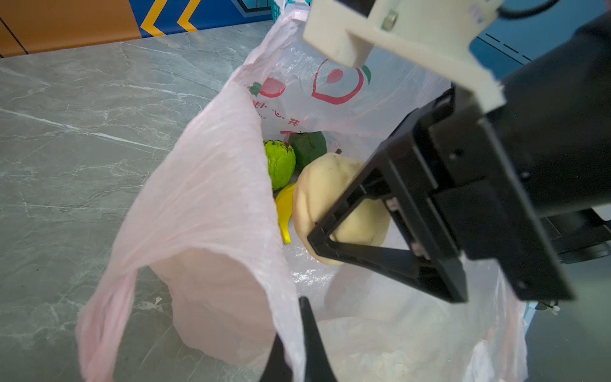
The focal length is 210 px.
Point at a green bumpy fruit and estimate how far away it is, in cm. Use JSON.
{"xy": [278, 150], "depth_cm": 30.1}
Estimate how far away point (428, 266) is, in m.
0.102
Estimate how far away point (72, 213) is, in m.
0.276
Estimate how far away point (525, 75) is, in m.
0.077
